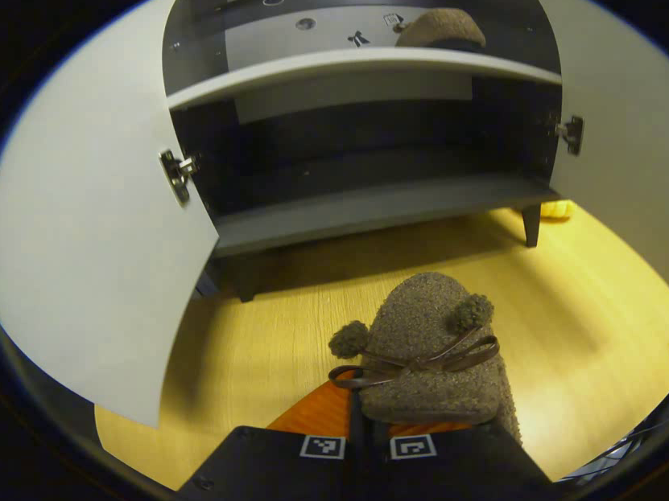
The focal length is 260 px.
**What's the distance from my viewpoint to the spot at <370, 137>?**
Approximately 44.6 cm.

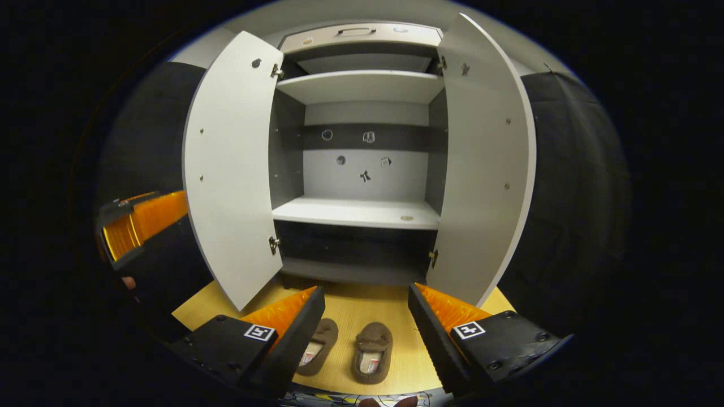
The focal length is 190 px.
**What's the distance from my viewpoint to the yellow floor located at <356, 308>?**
Approximately 49.6 cm.

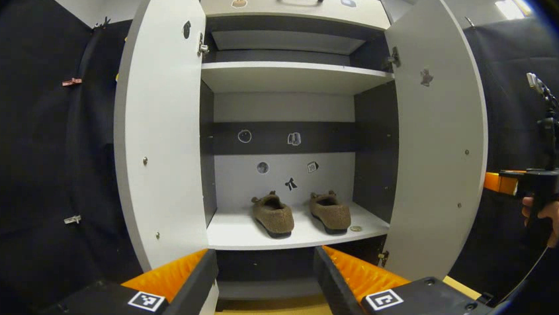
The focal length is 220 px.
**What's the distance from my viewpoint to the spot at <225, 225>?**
Approximately 53.2 cm.

